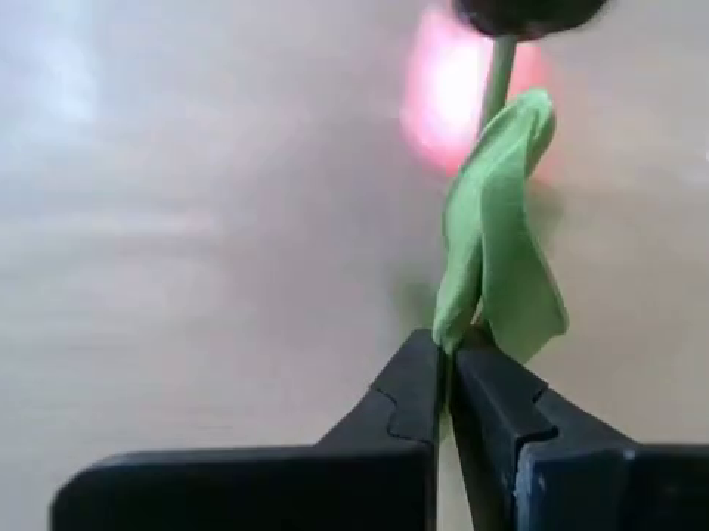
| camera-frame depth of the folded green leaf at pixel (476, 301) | 8.8 centimeters. |
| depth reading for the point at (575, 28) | 14.0 centimeters. |
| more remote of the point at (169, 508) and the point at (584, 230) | The point at (584, 230). |
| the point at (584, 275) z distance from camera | 15.9 centimeters. |
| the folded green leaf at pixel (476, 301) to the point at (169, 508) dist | 6.3 centimeters. |
